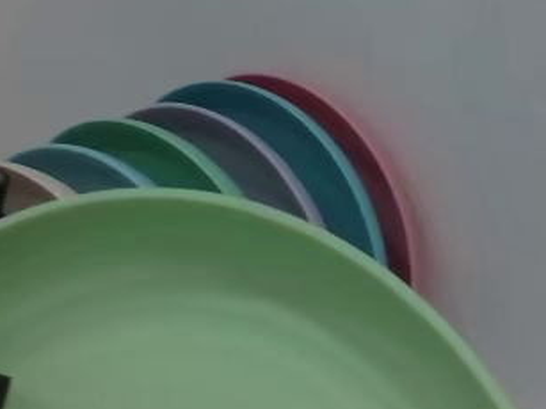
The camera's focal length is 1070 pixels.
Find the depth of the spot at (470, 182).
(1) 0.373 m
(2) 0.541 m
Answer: (2)
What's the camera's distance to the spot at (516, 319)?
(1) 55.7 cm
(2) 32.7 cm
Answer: (1)
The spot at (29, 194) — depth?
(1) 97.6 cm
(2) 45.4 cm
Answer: (2)
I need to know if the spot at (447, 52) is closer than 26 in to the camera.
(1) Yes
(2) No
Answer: (1)
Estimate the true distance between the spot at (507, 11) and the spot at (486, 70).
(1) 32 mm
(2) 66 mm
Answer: (1)
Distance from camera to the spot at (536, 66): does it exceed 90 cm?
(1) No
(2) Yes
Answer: (1)
